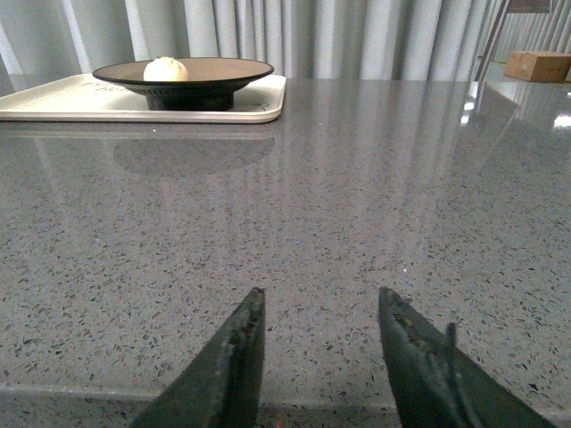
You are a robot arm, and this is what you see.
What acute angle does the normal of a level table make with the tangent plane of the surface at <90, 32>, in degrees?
1
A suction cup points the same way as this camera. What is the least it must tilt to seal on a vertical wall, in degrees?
30
